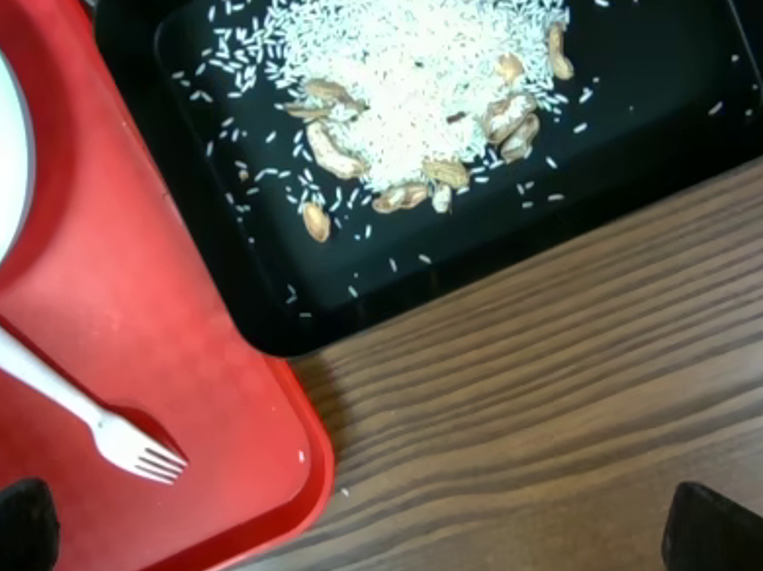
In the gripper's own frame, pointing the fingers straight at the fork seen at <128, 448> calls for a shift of 13 cm left and 16 cm down.
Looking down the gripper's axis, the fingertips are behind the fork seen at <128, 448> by 20 cm.
